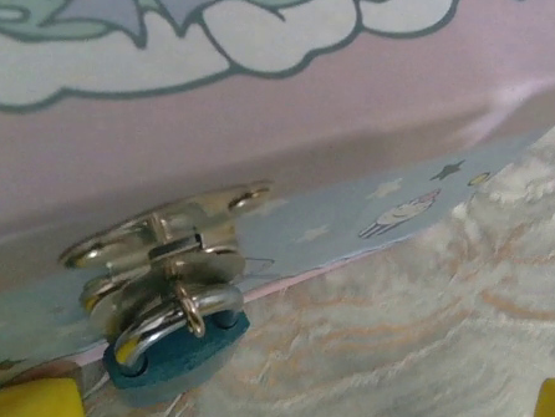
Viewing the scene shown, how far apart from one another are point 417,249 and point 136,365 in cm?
8.1

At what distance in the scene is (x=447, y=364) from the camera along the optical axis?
0.390 feet

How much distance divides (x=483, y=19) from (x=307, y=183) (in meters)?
0.030

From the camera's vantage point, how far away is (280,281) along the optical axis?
110mm

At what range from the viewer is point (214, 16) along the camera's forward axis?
52mm

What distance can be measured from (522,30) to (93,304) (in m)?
0.067

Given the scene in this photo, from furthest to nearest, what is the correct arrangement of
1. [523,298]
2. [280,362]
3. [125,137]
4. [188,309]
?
[523,298] → [280,362] → [188,309] → [125,137]

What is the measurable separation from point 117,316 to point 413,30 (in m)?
0.057

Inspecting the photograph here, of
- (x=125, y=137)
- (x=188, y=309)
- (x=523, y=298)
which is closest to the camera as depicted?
(x=125, y=137)

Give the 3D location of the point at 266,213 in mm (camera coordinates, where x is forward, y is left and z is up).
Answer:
(67, 1, -1)

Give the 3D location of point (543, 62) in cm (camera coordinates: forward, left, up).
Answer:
(6.0, -3.4, 1.8)

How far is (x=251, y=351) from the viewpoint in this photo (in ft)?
0.362

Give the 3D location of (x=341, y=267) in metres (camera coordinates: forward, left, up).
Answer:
(0.124, -0.016, -0.015)

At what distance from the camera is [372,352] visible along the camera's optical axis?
11.6cm

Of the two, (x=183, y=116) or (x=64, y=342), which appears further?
(x=64, y=342)

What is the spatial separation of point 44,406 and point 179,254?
4.2 cm

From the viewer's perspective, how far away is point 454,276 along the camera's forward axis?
130mm

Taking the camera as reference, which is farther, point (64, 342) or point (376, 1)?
point (64, 342)

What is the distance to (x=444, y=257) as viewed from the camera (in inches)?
5.21

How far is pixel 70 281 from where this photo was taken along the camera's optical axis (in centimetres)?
6.0

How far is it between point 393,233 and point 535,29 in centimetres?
6.0

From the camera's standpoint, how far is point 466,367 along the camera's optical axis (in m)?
0.119

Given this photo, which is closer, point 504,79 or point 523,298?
point 504,79
